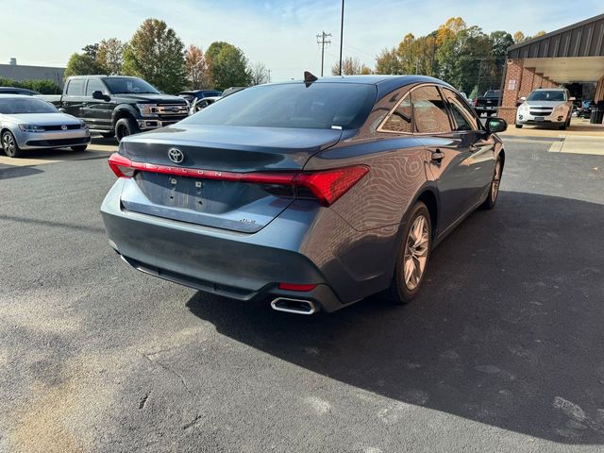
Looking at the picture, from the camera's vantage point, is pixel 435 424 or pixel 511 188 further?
pixel 511 188

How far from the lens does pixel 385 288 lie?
290 cm

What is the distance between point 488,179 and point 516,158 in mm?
6284

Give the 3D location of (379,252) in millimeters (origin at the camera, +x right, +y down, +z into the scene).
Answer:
(470, 157, 2721)

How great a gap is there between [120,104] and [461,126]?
10.2 metres

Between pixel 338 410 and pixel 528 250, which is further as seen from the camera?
pixel 528 250

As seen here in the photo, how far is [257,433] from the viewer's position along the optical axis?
208 cm

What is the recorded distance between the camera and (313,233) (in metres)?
2.28

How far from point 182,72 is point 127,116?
40934mm

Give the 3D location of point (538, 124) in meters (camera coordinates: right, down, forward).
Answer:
(9.74, -4.22, 18.56)

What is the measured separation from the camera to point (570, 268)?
4.00 meters

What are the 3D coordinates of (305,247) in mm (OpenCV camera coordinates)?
(17, 107, 2260)

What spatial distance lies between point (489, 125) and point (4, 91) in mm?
17920

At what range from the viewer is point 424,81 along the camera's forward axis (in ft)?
12.1

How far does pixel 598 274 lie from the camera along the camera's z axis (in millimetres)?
3873

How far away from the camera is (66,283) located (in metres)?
3.66

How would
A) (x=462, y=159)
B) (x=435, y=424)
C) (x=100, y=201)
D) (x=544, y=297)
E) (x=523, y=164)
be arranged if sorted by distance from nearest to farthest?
(x=435, y=424) → (x=544, y=297) → (x=462, y=159) → (x=100, y=201) → (x=523, y=164)

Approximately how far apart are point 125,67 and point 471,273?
52.5 meters

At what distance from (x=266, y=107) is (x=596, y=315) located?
2794 mm

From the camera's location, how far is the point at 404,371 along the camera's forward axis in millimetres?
2537

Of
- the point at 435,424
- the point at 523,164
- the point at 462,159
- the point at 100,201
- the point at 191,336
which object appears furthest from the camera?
the point at 523,164

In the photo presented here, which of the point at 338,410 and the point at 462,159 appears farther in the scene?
the point at 462,159

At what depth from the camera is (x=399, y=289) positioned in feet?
10.1
